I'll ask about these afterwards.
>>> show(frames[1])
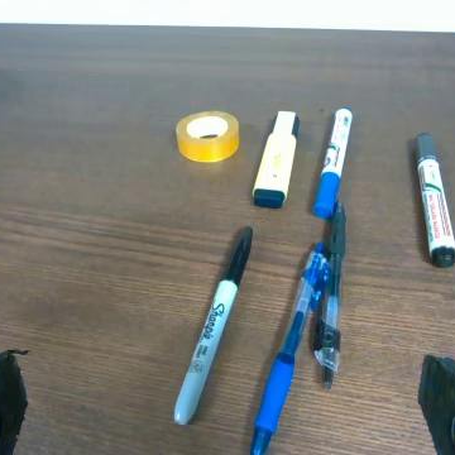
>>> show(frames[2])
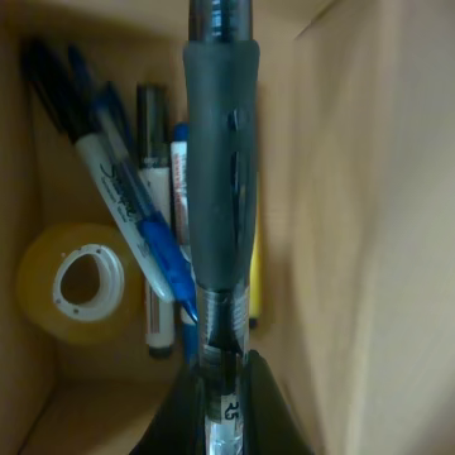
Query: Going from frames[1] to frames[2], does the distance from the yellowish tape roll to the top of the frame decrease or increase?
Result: increase
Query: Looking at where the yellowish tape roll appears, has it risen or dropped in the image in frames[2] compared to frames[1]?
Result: dropped
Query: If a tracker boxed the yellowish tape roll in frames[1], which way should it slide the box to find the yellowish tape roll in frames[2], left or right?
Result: left
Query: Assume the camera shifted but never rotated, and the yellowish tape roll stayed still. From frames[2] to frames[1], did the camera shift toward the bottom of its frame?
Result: yes
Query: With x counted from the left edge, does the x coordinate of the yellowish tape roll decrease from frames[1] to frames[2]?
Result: yes
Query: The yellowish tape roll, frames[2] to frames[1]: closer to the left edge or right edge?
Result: right edge
